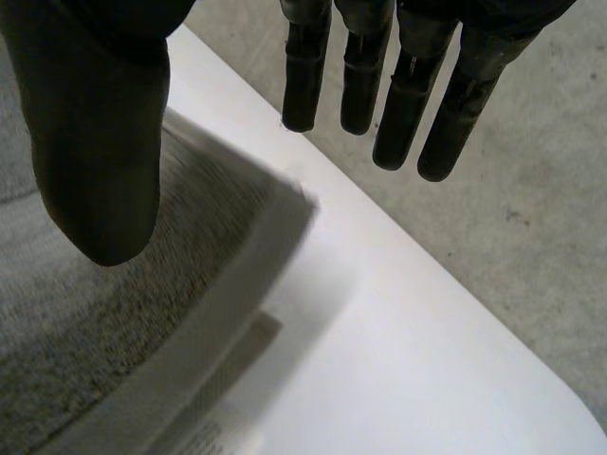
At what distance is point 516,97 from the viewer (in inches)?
16.58

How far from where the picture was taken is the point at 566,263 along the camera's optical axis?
0.434 metres

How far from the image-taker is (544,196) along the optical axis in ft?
1.409

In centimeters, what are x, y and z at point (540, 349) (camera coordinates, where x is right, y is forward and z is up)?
(30.1, 46.4, -15.7)

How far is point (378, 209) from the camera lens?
499 millimetres

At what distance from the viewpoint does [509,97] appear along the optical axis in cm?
42.4

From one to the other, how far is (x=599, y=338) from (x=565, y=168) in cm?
20.6

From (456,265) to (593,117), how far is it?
8.71 inches

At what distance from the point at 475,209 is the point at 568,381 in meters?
0.241

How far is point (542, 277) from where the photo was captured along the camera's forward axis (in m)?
0.448

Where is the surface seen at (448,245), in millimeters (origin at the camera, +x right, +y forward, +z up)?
(193, 487, -27)

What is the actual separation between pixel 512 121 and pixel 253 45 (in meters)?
0.365

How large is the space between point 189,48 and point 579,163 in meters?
0.512

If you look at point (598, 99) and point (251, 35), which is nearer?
point (598, 99)

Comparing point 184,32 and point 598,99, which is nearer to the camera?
point 598,99

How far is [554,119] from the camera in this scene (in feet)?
1.346

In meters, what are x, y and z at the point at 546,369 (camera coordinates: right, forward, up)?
(0.306, 0.459, -0.180)

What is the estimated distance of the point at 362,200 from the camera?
489 millimetres

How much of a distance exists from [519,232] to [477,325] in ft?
0.405

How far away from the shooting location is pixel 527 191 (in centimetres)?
43.6
